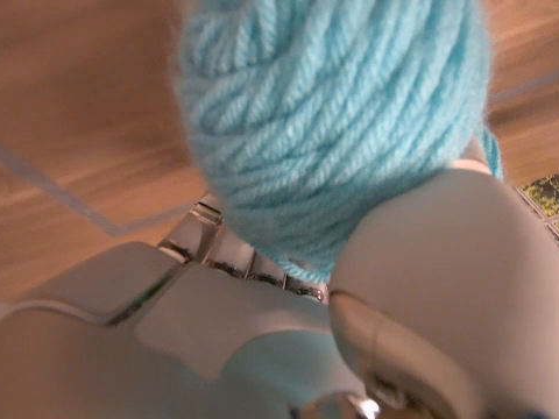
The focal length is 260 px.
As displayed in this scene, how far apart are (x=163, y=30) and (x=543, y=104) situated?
0.472m

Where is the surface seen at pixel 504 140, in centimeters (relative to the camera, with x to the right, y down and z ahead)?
(35.3, -10.0, 38.4)

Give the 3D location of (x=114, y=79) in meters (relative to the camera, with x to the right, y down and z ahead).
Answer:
(-0.126, -0.092, 0.213)

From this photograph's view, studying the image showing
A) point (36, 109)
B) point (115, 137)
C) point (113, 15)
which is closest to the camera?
point (113, 15)

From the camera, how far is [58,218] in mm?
307

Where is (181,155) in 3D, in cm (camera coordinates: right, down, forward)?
(-10.1, -5.1, 27.8)

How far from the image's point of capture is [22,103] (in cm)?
21.3

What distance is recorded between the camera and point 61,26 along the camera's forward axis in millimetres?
183

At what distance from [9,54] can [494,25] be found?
15.57 inches

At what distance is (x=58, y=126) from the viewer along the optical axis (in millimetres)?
231

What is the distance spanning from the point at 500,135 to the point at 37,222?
2.014ft

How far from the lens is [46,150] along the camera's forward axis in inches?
9.63

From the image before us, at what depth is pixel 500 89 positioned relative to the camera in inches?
11.92

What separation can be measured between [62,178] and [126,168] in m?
0.058

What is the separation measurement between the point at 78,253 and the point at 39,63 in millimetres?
241

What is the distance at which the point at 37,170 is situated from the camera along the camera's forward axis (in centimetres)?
25.7

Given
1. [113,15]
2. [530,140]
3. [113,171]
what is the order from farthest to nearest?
[530,140]
[113,171]
[113,15]

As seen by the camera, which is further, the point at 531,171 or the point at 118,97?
the point at 531,171

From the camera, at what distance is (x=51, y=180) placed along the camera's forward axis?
26.9 centimetres

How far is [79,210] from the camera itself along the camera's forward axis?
30.4cm

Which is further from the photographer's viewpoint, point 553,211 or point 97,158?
point 553,211

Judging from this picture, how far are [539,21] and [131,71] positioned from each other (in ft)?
1.259

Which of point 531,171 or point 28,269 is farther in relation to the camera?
point 531,171
